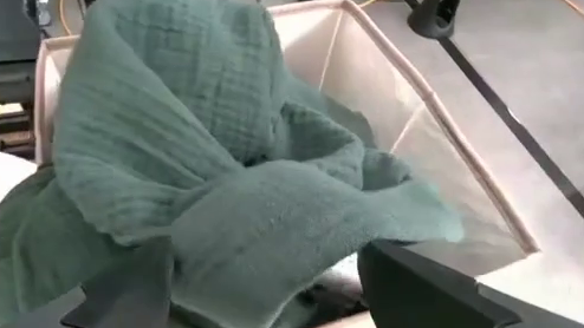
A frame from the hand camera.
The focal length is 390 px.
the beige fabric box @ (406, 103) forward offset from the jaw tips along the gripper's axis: 221 mm.
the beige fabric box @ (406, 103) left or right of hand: Right.
